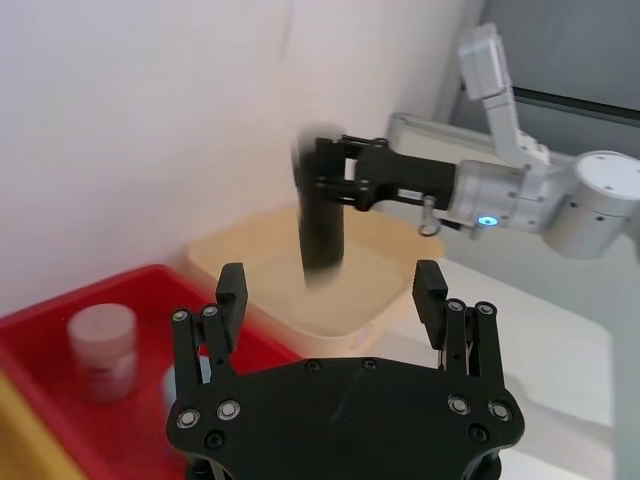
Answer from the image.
Input: the depth at pixel [280, 352]? Measure in inches.
Output: 14.8
Input: How far do you reckon pixel [280, 352] is from pixel [489, 247]? Measure in inches.
Output: 22.6
Input: Tell me the distance from the viewpoint to pixel [579, 99]. Measure in inches.
Output: 32.4
Input: Am I right that pixel [489, 247] is closer to the camera than pixel [51, 212], or not? (yes/no)
Output: No.
Input: how far away is pixel [111, 287] from the camera in this shot
Measure in inches.
Output: 15.9
Input: what is distance of pixel [485, 209] to the camera
Measure in inches.
Output: 13.4
